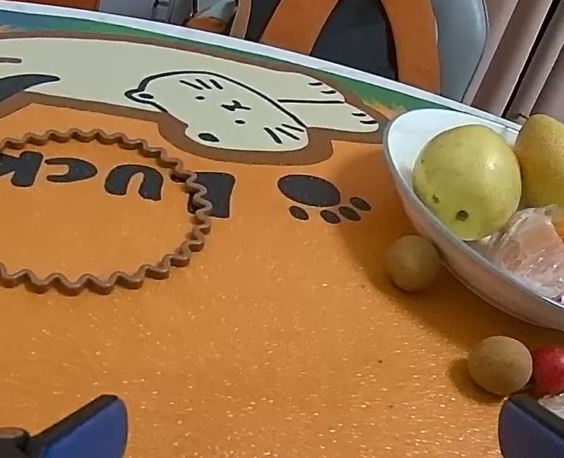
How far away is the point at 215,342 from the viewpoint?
0.704 ft

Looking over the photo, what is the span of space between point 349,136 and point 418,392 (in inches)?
8.60

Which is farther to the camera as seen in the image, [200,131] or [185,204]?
[200,131]

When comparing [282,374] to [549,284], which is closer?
[282,374]

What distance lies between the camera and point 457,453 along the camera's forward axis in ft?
0.653

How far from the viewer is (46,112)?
1.037 ft

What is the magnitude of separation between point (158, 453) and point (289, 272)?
0.367 feet

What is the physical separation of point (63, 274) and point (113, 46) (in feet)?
0.877

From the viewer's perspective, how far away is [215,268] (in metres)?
0.248

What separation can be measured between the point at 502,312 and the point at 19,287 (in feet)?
0.757

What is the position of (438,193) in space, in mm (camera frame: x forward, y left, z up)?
(275, -78, 18)

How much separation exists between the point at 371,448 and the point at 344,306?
7.3cm

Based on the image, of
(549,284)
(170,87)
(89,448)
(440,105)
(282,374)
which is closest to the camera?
(89,448)

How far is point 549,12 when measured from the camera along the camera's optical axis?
4.882ft

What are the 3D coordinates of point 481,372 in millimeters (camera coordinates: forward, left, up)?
(223, -84, -60)

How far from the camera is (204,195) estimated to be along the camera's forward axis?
0.290 m

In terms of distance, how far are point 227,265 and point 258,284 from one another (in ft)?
0.054

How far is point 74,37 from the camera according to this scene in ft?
1.378

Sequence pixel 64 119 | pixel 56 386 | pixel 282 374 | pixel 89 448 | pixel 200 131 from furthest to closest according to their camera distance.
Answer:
pixel 200 131, pixel 64 119, pixel 282 374, pixel 56 386, pixel 89 448

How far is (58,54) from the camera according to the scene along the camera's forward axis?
387mm

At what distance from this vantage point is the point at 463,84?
2.601 ft

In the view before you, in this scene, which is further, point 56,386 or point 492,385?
point 492,385

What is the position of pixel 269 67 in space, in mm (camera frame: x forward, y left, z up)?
(461, 12, 135)
